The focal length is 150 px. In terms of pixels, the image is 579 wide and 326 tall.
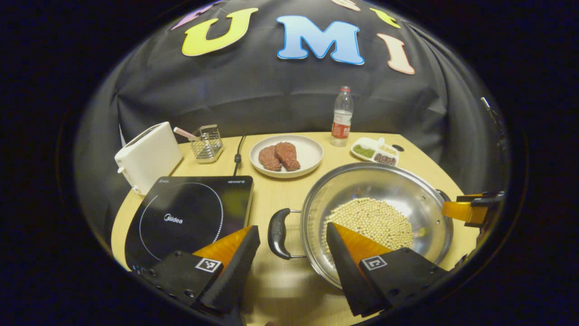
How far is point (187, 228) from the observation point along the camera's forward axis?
160 millimetres

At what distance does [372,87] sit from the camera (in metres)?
0.439

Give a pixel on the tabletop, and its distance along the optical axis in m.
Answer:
(280, 199), 0.288 m

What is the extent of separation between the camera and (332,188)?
23.5 centimetres

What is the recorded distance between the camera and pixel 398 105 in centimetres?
46.8

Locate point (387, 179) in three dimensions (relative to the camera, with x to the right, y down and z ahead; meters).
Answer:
(0.201, 0.035, 0.242)

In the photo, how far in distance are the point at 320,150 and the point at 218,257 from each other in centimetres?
36.5

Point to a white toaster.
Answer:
[147, 156]

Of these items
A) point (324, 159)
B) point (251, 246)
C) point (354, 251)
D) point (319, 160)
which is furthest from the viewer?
point (324, 159)

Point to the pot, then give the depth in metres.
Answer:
(398, 190), 0.231 metres

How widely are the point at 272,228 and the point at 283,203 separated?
0.136 meters

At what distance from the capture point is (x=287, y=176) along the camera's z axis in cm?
32.6

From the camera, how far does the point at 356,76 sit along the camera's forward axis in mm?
426

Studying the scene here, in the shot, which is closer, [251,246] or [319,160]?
[251,246]

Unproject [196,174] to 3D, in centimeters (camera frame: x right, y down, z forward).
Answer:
(-27.5, 3.3, 36.4)

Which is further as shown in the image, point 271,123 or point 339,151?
point 271,123

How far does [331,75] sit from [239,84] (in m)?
0.351

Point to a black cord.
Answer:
(238, 156)

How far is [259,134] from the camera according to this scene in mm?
578

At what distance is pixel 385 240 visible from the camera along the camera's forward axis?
0.169 m

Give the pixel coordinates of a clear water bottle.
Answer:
(342, 116)

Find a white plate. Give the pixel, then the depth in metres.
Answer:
(307, 156), 0.399 metres

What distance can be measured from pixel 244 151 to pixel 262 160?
0.115 m
